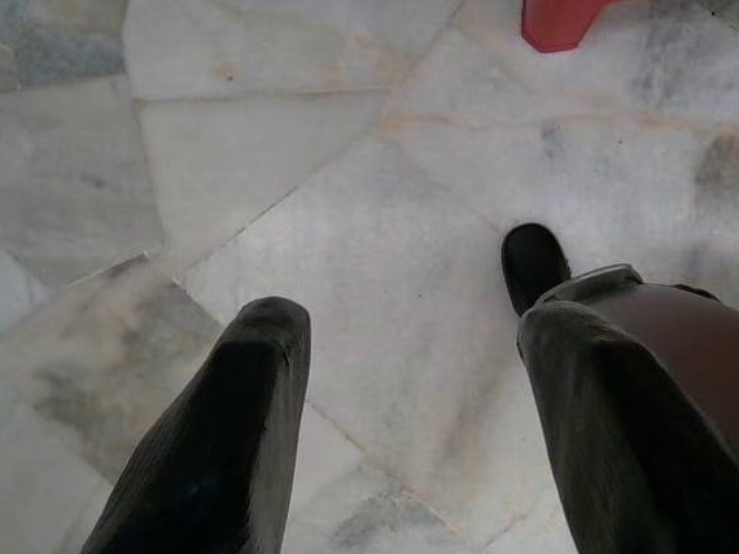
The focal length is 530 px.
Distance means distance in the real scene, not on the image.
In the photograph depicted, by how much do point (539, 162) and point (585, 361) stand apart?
0.594 meters

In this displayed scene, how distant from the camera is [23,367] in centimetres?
78.9

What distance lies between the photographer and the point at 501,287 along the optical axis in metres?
0.640

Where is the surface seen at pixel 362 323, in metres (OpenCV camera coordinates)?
(-0.008, 0.060, 0.673)

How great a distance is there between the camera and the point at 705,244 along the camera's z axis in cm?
60.3

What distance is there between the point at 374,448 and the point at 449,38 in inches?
20.25

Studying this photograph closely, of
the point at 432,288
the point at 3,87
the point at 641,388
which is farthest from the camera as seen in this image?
the point at 3,87

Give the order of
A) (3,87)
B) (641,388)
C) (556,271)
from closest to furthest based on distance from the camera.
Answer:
(641,388)
(556,271)
(3,87)

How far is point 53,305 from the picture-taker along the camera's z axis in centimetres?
76.6

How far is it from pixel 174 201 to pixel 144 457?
27.49 inches

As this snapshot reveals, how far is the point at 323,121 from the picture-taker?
0.664m

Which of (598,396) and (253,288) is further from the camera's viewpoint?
(253,288)

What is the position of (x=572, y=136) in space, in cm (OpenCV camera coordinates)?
(23.8, -16.4, 61.7)

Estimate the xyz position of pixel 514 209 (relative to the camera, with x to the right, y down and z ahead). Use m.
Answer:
(0.174, -0.080, 0.633)

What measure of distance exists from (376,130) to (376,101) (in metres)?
0.034

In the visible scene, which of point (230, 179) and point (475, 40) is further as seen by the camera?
point (230, 179)

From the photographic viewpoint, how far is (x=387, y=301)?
66.5 centimetres

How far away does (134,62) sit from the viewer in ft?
2.319

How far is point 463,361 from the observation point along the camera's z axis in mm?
650

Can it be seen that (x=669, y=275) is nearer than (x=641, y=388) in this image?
No

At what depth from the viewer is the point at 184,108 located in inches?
27.45

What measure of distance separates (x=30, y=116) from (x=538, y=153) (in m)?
0.683

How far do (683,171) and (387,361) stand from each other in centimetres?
41.5
